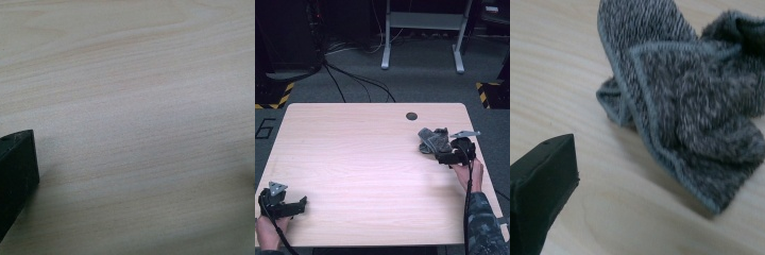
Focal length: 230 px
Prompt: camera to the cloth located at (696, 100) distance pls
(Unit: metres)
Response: It's 0.142 meters away.

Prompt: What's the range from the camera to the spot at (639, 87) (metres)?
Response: Its depth is about 0.143 meters.

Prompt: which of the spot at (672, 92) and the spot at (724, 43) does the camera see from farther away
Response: Probably the spot at (724, 43).

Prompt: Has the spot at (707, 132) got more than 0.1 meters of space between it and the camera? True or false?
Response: true

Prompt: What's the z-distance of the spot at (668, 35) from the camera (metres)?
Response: Somewhere near 0.148 meters.

